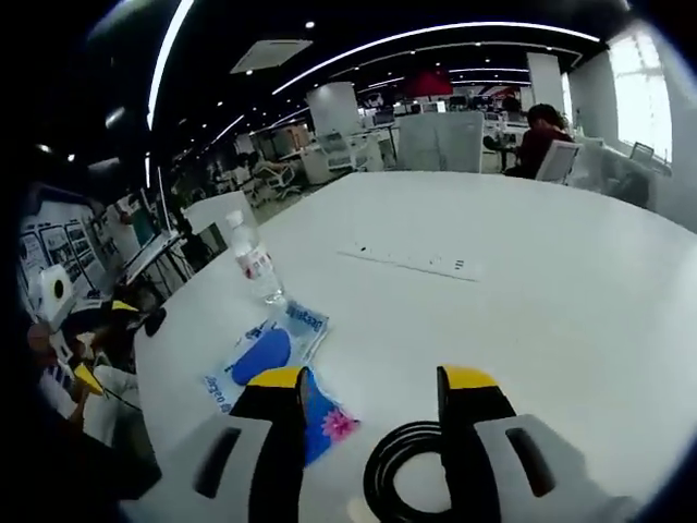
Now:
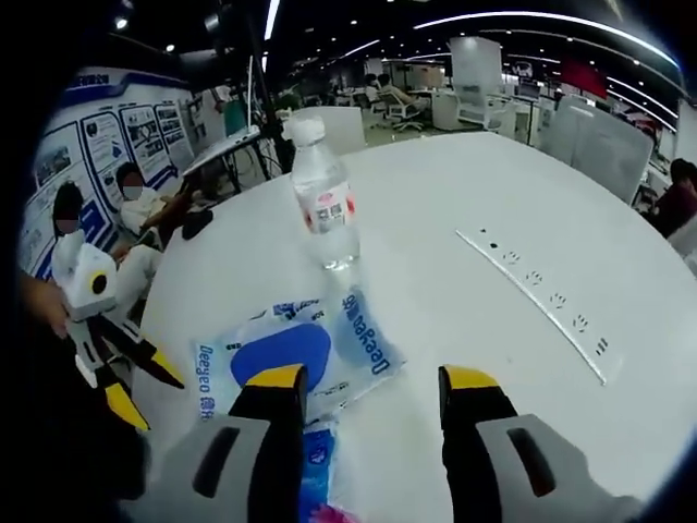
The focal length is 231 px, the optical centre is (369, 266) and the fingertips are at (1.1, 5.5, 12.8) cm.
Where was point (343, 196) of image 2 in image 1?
[264, 251]
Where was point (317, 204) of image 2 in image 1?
[251, 259]
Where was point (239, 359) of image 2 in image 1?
[236, 371]
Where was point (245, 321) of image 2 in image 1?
[230, 350]
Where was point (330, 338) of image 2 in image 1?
[286, 330]
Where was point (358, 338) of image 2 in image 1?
[301, 320]
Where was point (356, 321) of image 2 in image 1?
[297, 314]
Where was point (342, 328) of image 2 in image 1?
[291, 322]
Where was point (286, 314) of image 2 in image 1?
[255, 334]
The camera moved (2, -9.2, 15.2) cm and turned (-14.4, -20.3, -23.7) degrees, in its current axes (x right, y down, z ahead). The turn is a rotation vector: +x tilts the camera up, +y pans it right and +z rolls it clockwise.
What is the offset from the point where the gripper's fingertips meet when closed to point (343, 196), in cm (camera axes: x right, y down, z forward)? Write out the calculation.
Same point in image 1: (264, 251)
Lens distortion: too large to triangulate
Depth by eye ≈ 22.4 cm
Right of the camera ≈ -2.6 cm
Down from the camera ≈ -7.1 cm
Offset = (right, down, depth) − fingertips = (-2.6, -7.1, 22.4) − (1.1, 5.5, 12.8) = (-3.7, -12.6, 9.6) cm
Between the fingers? no
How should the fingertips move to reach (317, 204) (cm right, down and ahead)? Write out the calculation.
Same point in image 1: (251, 259)
Lens distortion: too large to triangulate
Depth by eye ≈ 21.8 cm
Right of the camera ≈ -5.1 cm
Down from the camera ≈ -6.2 cm
Offset = (right, down, depth) − fingertips = (-5.1, -6.2, 21.8) − (1.1, 5.5, 12.8) = (-6.2, -11.7, 9.0) cm
Between the fingers? no
